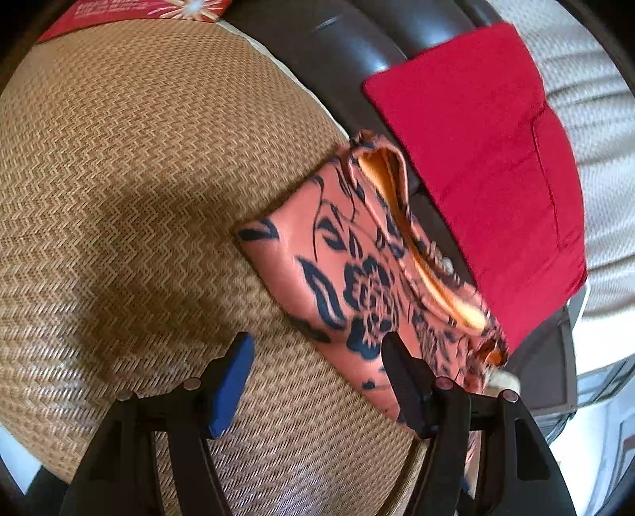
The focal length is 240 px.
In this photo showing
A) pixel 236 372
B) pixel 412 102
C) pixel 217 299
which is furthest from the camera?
pixel 412 102

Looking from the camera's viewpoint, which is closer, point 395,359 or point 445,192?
point 395,359

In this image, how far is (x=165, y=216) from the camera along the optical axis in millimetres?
108

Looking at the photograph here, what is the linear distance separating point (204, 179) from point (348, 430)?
19.7 cm

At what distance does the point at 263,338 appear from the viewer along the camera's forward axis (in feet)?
0.434

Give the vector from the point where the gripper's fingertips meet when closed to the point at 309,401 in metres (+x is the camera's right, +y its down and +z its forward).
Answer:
(-0.004, 0.048, 0.009)

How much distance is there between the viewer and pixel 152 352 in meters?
0.090

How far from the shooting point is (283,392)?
130 millimetres

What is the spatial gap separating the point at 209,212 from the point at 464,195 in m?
0.463

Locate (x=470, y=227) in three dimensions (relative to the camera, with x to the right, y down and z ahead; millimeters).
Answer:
(310, -89, 419)

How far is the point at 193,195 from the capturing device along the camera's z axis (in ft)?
0.397

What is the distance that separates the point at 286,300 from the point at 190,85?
179 mm

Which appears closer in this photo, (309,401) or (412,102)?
(309,401)

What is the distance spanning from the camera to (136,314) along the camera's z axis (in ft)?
0.290

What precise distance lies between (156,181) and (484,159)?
0.527 m

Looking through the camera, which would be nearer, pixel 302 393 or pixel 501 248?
pixel 302 393

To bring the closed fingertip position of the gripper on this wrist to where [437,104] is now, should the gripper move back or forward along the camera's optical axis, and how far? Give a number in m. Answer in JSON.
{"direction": "forward", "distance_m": 0.216}

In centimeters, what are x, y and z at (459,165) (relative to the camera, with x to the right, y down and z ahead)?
(27.8, -20.6, 38.6)

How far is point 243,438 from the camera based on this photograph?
4.16 inches

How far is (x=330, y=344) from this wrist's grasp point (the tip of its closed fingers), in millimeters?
24

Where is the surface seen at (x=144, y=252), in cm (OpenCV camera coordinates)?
(-8.3, -0.9, 9.7)

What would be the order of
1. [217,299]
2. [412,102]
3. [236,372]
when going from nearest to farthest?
[236,372] → [217,299] → [412,102]

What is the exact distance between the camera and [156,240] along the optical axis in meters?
0.102

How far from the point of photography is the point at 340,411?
154 mm

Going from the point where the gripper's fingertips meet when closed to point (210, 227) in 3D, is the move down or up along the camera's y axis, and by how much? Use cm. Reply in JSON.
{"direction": "up", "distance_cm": 5.9}
